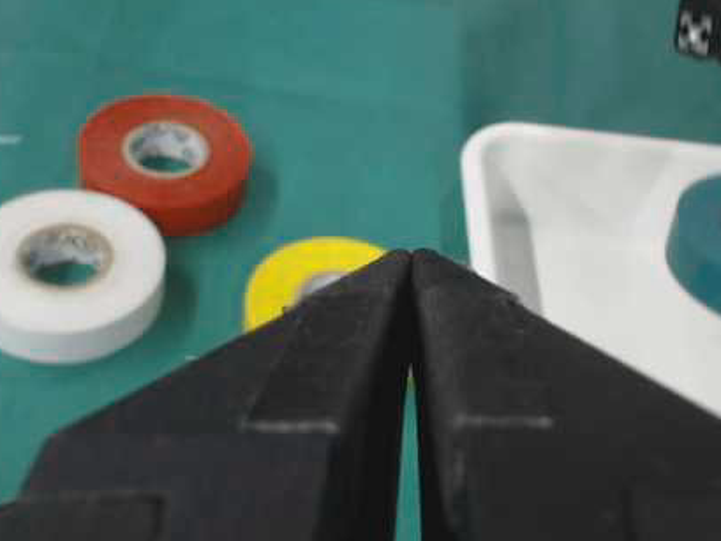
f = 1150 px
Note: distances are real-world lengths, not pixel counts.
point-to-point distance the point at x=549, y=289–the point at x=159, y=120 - 7.2 inches.
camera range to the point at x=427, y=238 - 19.7 inches.
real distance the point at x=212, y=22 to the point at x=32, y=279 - 8.2 inches.
